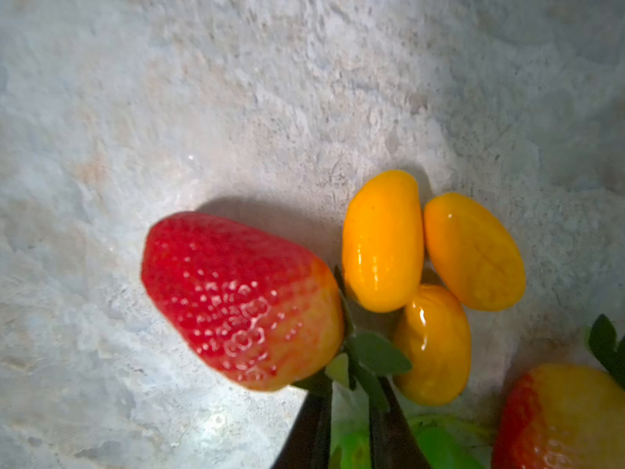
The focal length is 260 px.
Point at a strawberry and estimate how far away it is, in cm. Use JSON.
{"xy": [242, 289], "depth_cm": 6.3}
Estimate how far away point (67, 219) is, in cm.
8.4
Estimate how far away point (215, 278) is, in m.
0.064
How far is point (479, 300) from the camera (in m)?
0.077
